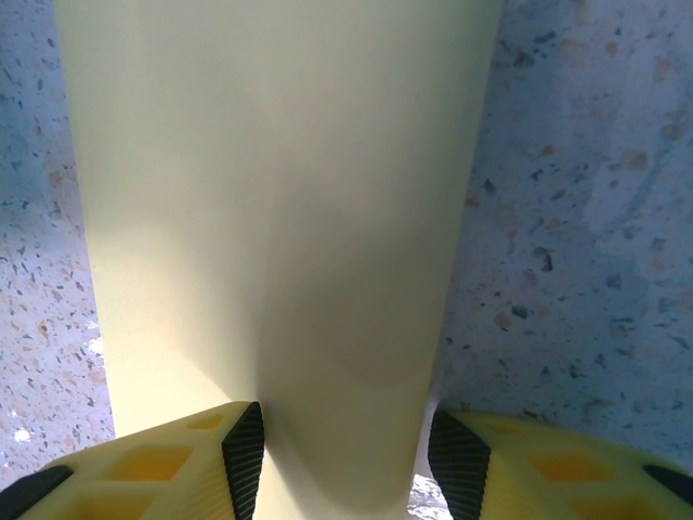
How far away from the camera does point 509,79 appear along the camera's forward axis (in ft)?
0.210

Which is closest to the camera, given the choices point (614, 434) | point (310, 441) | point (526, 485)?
point (526, 485)

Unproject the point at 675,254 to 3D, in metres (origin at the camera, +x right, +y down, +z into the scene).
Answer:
(0.051, -0.002, 0.065)

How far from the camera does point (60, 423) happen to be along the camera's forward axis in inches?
5.30

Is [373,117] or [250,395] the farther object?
[250,395]

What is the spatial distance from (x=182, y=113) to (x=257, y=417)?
0.208ft

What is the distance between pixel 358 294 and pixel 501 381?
0.106ft

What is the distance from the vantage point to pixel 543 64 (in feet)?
0.204

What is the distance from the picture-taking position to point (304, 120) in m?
0.074

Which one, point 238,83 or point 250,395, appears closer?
point 238,83

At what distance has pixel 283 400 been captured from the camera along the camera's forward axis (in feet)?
0.322

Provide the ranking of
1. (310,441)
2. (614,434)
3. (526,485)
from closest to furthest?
(526,485) < (614,434) < (310,441)

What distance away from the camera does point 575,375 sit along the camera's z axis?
0.077m

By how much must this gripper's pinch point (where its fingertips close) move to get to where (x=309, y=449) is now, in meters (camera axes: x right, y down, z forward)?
(-0.011, 0.010, 0.008)

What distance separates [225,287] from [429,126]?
54mm

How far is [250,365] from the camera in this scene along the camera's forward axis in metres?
0.098

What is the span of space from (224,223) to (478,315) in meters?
0.053

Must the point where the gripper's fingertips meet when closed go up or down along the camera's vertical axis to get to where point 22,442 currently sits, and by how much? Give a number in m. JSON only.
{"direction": "down", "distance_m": 0.028}

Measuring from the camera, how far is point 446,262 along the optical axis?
7.6 centimetres

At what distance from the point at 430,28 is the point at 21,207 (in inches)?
4.23

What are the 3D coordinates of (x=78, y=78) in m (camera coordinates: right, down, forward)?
(-0.057, -0.039, 0.088)

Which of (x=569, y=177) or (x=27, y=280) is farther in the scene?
(x=27, y=280)

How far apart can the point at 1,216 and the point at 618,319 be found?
5.68 inches

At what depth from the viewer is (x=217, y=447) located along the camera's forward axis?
68mm

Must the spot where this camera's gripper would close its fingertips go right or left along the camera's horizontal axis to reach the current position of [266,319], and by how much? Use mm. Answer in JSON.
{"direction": "left", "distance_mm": 19}

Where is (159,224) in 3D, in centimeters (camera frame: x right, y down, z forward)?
(-4.1, -0.9, 9.3)

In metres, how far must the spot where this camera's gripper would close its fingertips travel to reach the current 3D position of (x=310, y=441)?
0.015
